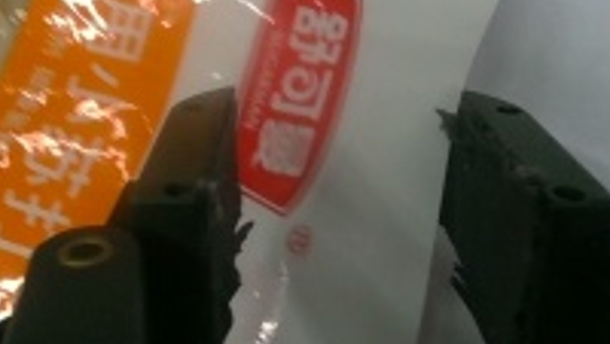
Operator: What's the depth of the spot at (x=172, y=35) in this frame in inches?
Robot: 5.5 inches
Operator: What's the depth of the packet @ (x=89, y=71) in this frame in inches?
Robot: 5.5 inches
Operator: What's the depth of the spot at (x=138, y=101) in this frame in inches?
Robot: 5.4 inches
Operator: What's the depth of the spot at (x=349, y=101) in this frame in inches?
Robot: 5.2 inches
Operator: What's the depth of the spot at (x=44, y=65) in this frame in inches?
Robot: 5.6 inches
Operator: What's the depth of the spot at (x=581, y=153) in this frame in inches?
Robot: 5.0 inches
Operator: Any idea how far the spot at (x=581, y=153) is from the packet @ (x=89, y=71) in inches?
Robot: 4.0 inches
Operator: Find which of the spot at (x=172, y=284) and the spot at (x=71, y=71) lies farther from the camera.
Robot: the spot at (x=71, y=71)
